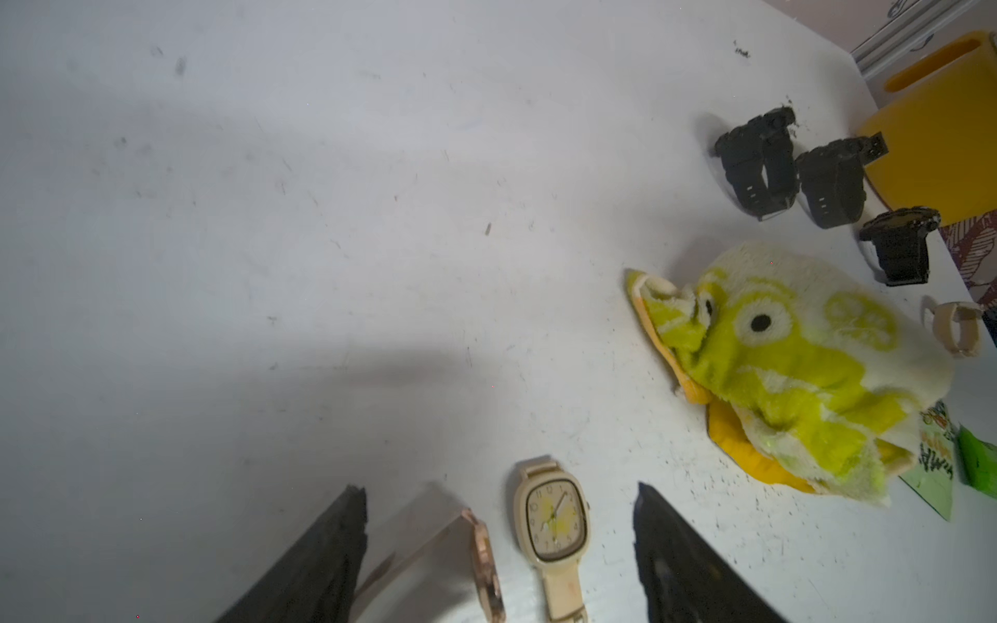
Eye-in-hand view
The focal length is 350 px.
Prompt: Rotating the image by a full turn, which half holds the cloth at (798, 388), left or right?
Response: right

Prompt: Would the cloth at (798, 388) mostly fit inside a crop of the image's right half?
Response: yes

